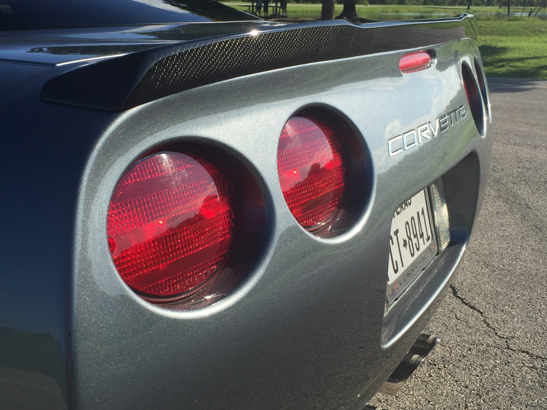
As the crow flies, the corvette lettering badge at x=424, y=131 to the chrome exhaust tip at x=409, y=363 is 0.44 m.
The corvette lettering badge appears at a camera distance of 1.38 m.
